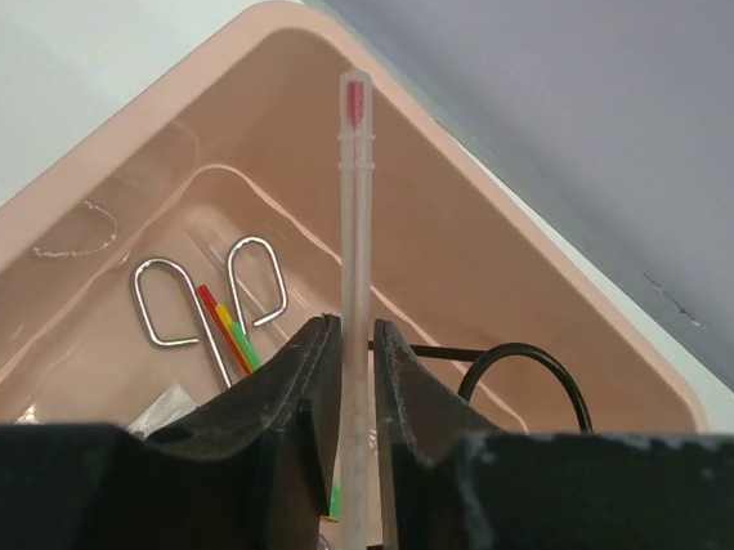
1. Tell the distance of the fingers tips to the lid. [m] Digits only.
0.367
